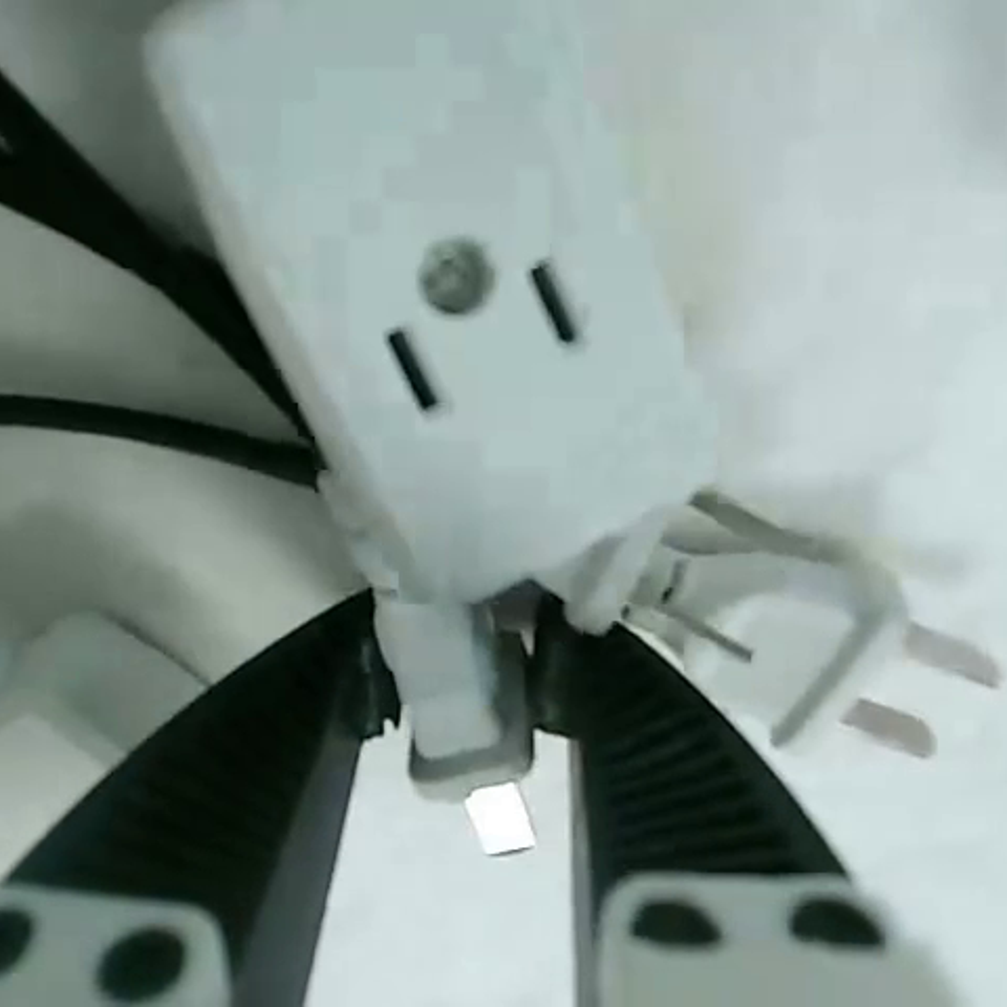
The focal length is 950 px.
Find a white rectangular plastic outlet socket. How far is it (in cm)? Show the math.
Location: (403, 168)
Opposite edges: (262, 329), (624, 186)
Size in the image = sqrt((624 - 262)^2 + (329 - 186)^2) = 389 px
Actual size ≈ 3.8 cm
Distance from the camera = focal length * actual size / size in the image = 950 * 3.8 / 389 = 9.3 cm
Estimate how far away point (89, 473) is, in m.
0.125
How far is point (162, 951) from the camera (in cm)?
7.4
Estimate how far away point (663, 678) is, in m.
0.109
